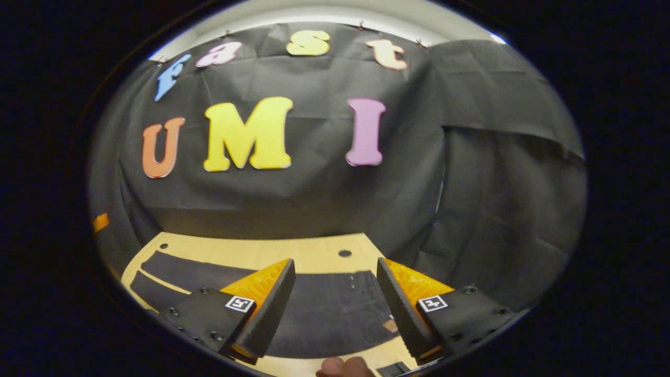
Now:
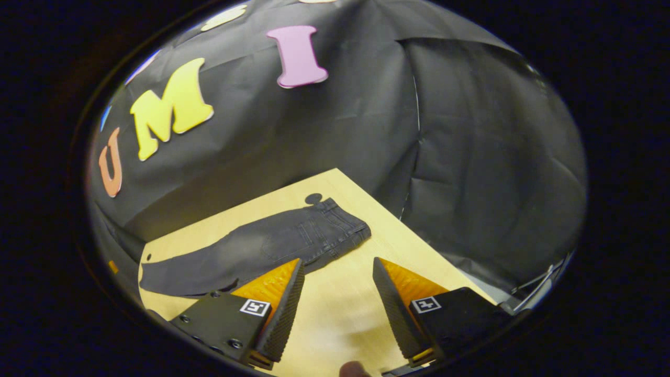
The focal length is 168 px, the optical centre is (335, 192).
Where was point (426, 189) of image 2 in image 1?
[429, 260]
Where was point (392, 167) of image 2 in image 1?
[405, 238]
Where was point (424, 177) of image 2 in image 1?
[429, 251]
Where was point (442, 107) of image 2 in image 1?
[458, 197]
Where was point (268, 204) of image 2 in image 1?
[308, 248]
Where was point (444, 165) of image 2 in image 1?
[446, 242]
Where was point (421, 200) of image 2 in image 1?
[420, 266]
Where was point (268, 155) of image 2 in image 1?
[320, 212]
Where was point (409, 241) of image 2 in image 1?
hidden
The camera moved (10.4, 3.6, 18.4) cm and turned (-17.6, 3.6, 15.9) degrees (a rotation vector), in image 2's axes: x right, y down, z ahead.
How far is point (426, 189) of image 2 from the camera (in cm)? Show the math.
Same point in image 1: (429, 260)
Lens distortion: too large to triangulate
Depth ≈ 74.6 cm
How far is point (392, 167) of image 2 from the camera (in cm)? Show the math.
Same point in image 1: (405, 238)
Lens distortion: too large to triangulate
Depth ≈ 65.6 cm
